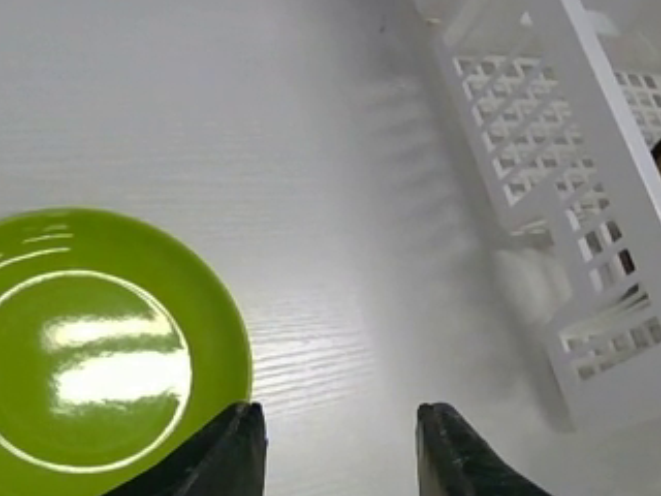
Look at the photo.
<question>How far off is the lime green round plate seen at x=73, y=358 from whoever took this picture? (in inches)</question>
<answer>14.7</answer>
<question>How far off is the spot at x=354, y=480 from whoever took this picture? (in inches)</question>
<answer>16.0</answer>
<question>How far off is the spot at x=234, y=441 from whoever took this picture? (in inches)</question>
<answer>4.7</answer>
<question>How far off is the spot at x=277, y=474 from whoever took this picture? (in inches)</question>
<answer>15.4</answer>
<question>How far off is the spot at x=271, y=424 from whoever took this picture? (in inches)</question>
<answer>15.9</answer>
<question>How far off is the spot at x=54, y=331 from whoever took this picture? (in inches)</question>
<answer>14.8</answer>
